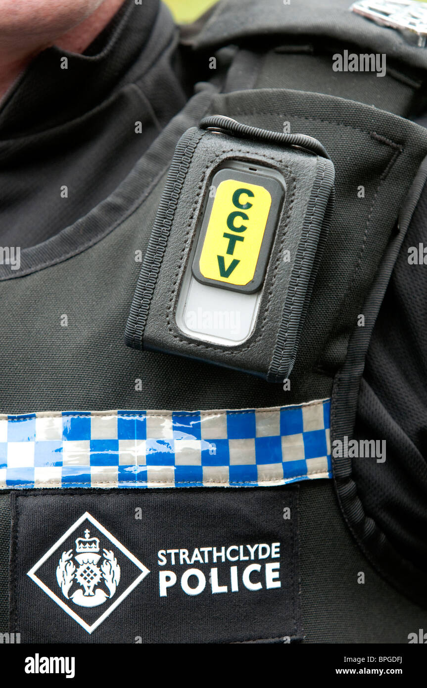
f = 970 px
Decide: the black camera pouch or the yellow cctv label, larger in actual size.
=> The black camera pouch
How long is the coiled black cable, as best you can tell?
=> 0.059 m
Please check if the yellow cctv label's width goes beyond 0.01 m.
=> Yep
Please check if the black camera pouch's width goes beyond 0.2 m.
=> Nope
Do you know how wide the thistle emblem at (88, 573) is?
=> 0.031 m
